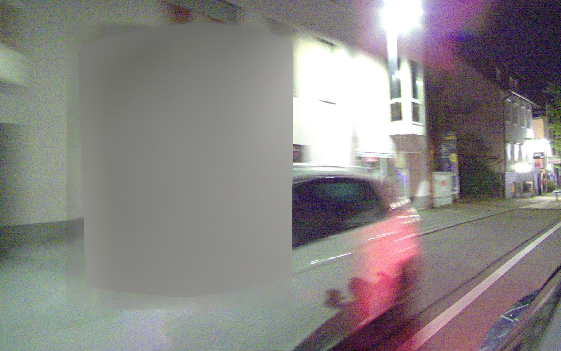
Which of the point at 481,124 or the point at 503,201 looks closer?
the point at 503,201

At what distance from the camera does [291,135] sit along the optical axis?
26.6 ft

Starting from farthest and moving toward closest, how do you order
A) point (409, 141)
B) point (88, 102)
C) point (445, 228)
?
point (409, 141) → point (445, 228) → point (88, 102)

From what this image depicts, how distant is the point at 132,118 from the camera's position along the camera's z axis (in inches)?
222

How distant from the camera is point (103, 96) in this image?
535cm

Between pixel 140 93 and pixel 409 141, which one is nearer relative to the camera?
pixel 140 93

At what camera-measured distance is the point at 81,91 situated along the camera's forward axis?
515cm

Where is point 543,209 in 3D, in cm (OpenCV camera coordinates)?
(1186, 162, 1293)

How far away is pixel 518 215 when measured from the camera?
11.1 metres

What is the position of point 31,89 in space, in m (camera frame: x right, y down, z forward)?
(-4.01, -1.30, 4.75)

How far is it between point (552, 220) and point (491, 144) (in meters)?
12.6

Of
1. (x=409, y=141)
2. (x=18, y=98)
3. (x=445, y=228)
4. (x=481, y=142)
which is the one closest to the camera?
(x=18, y=98)

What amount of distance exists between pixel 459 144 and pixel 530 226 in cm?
1286

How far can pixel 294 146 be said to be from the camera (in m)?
8.36

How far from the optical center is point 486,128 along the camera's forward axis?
67.7 ft

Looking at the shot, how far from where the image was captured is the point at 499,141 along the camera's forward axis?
793 inches

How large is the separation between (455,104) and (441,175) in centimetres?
1104

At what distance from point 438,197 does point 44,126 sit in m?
14.6

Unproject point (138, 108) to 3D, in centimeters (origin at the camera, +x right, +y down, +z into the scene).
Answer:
(-272, -121, 572)

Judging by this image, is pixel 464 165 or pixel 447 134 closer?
pixel 447 134

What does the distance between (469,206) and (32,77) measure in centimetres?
1608

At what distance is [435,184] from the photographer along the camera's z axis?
1366cm

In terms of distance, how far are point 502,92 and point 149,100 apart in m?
23.3
